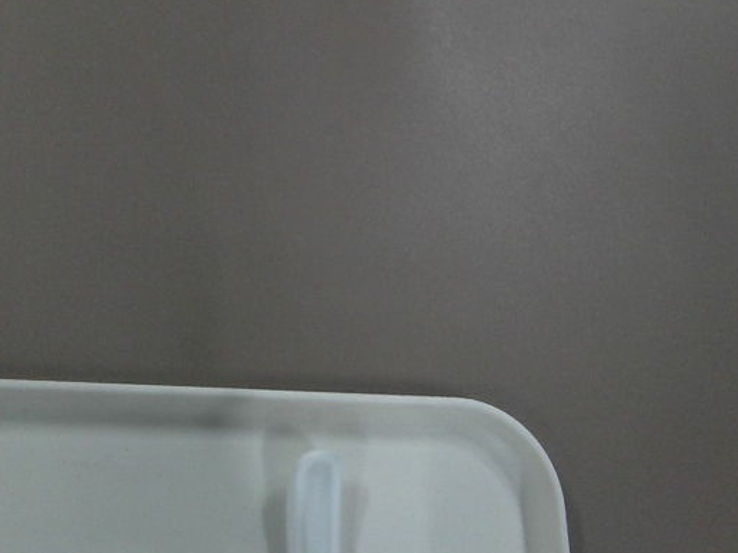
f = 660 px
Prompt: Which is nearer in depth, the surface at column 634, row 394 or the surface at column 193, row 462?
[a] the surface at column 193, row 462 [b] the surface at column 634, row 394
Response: a

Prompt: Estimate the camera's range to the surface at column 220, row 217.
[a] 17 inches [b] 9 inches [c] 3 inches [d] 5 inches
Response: b

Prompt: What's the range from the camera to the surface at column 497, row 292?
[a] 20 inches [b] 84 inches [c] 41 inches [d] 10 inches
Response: d

